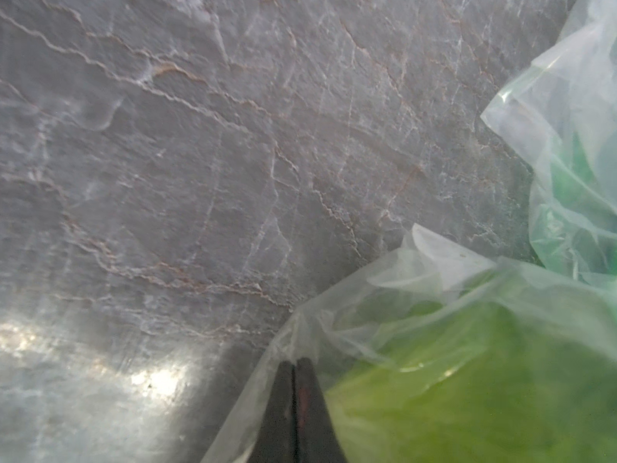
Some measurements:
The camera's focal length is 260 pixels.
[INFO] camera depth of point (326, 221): 13.3 cm
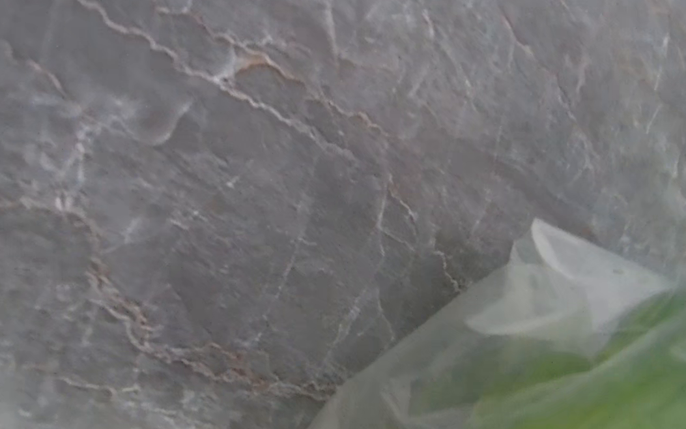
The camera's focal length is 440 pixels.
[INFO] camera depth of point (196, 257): 10.7 cm
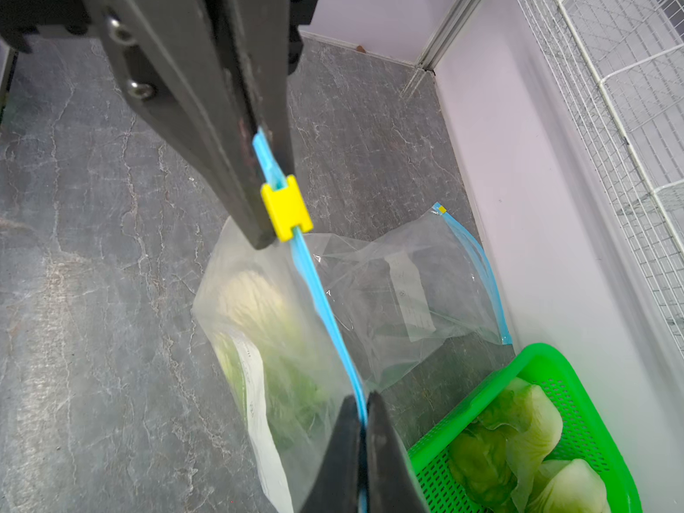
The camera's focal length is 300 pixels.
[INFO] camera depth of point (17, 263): 32.5 cm
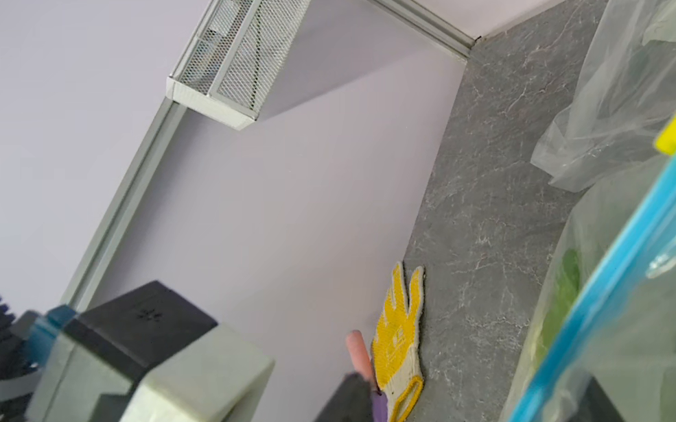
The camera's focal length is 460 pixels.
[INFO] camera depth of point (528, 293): 44.0 cm
